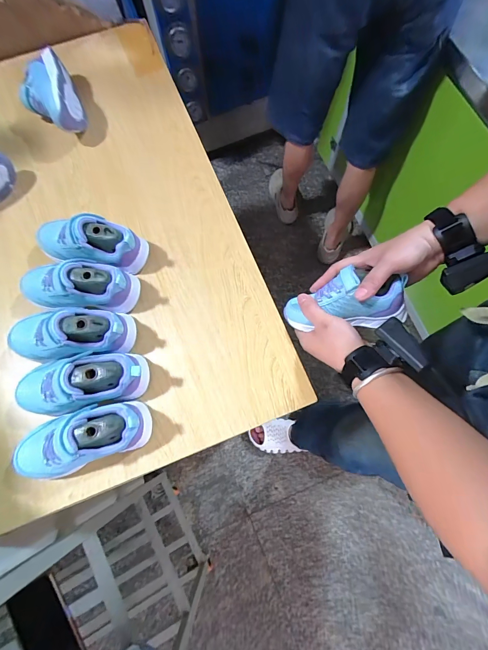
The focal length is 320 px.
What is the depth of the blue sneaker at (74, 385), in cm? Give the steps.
Edge pixels: (15, 397), (149, 369)
Actual size across the view ≈ 17.5 cm
Apparent size = √((149 − 15)² + (397 − 369)²) = 137 px
Depth = focal length × actual size / apparent size = 320 × 17.5 / 137 = 40.9 cm
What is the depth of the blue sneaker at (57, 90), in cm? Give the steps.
Edge pixels: (31, 60), (80, 134)
Actual size across the view ≈ 14.6 cm
Apparent size = √((80 − 31)² + (134 − 60)²) = 89 px
Depth = focal length × actual size / apparent size = 320 × 14.6 / 89 = 52.5 cm
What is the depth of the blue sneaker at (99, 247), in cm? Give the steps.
Edge pixels: (37, 230), (149, 252)
Actual size across the view ≈ 16.4 cm
Apparent size = √((149 − 37)² + (252 − 230)²) = 114 px
Depth = focal length × actual size / apparent size = 320 × 16.4 / 114 = 46.0 cm
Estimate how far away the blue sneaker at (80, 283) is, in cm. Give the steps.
Edge pixels: (19, 282), (140, 290)
Actual size across the view ≈ 16.9 cm
Apparent size = √((140 − 19)² + (290 − 282)²) = 121 px
Depth = focal length × actual size / apparent size = 320 × 16.9 / 121 = 44.7 cm
